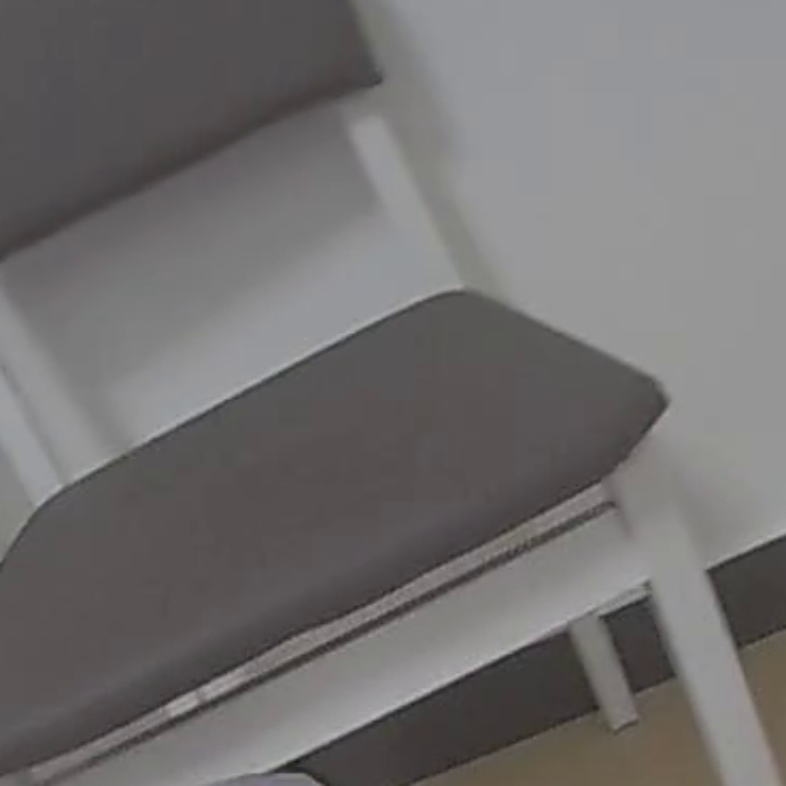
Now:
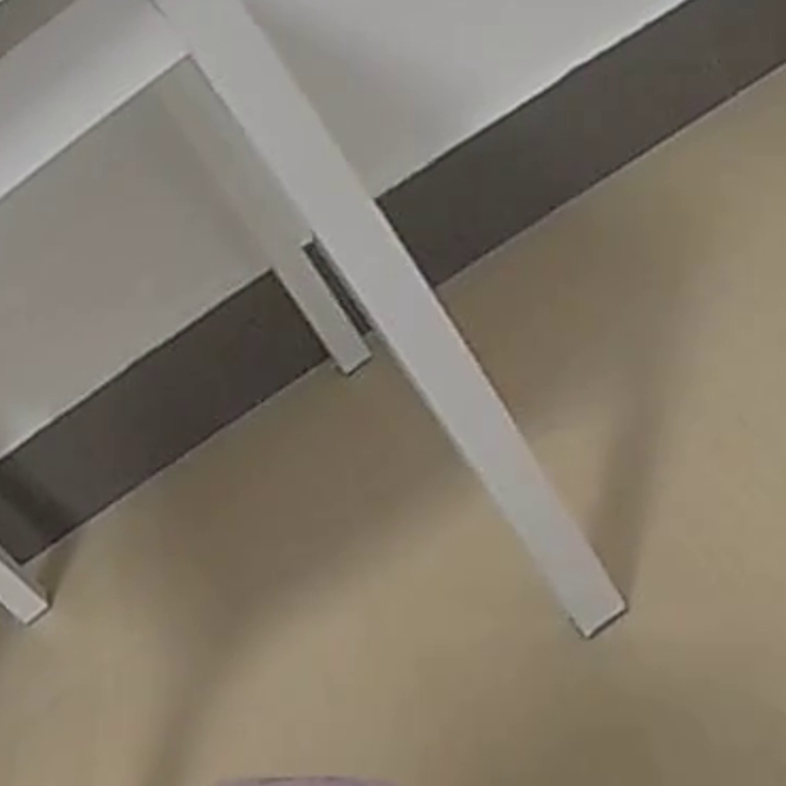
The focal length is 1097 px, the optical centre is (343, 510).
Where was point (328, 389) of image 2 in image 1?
[594, 742]
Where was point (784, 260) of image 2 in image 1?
out of view
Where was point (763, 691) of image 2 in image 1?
out of view
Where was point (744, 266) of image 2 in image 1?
out of view
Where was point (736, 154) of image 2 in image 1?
out of view
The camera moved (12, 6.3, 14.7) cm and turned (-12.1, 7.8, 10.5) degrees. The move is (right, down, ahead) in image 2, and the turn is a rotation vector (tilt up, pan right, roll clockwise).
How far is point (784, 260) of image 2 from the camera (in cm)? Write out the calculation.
Same point in image 1: out of view, so can't triangulate
Depth ~ 67.3 cm
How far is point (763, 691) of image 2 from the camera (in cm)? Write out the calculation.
Same point in image 1: out of view, so can't triangulate
Depth ~ 47.9 cm
